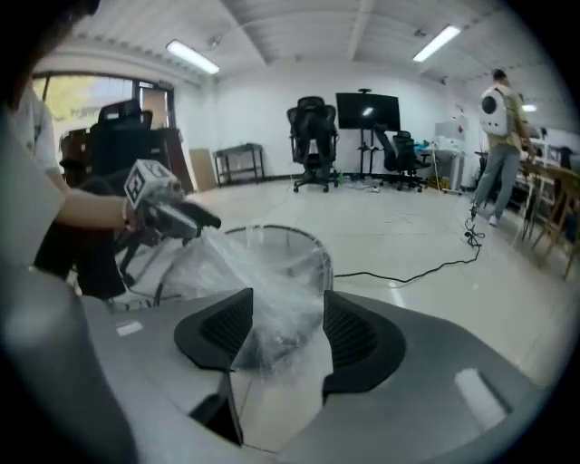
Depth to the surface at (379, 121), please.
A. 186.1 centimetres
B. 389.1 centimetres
A. 186.1 centimetres
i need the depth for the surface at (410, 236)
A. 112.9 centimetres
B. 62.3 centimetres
B. 62.3 centimetres
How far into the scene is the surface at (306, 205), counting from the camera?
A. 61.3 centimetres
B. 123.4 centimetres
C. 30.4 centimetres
B. 123.4 centimetres
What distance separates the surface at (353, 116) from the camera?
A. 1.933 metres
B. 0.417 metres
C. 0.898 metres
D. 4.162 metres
A. 1.933 metres
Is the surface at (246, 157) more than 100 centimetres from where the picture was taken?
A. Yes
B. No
A. Yes
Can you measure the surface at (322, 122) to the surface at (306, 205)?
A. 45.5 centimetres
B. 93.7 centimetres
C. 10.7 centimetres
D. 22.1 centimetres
B. 93.7 centimetres
